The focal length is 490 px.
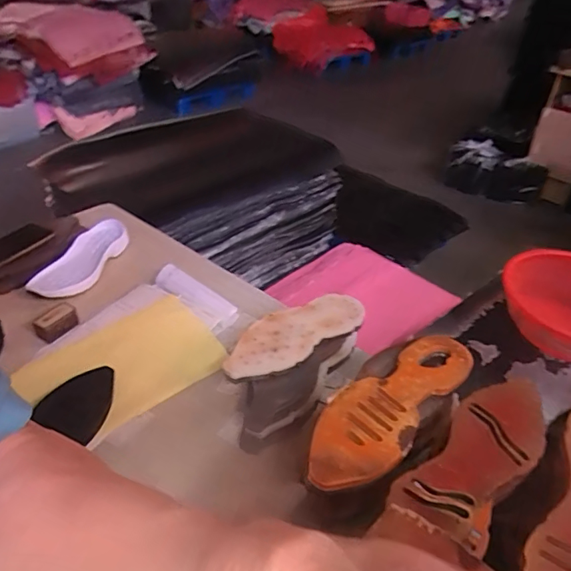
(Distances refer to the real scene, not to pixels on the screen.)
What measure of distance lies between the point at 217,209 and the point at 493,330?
909 millimetres

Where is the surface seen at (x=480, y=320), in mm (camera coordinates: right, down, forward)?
(560, 102, 1404)

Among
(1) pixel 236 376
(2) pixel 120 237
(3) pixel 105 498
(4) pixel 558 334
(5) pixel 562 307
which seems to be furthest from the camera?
(5) pixel 562 307

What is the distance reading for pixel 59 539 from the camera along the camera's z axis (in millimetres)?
243

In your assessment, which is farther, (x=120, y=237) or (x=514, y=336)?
(x=514, y=336)

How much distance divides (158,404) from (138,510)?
0.524 m

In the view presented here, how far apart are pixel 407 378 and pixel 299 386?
149 mm

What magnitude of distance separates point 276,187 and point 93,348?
1.025 m

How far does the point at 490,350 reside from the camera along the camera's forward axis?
1.292m

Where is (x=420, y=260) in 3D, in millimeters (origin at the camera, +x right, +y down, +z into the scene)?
(619, -113, 2237)

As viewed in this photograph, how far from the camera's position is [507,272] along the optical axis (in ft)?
4.632

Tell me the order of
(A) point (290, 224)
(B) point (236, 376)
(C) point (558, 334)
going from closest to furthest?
(B) point (236, 376), (C) point (558, 334), (A) point (290, 224)

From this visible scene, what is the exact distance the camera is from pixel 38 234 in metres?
1.005

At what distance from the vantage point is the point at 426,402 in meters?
0.627

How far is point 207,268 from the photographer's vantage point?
1030 mm

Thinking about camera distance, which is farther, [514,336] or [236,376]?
[514,336]

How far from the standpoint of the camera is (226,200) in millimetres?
1692

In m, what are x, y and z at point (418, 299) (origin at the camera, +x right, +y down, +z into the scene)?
(0.497, 0.052, 1.832)

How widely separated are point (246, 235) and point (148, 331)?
86.3 cm

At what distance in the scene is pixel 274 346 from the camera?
0.694 m

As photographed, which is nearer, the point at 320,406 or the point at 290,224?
the point at 320,406

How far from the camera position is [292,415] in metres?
0.682

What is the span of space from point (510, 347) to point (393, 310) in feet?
1.802
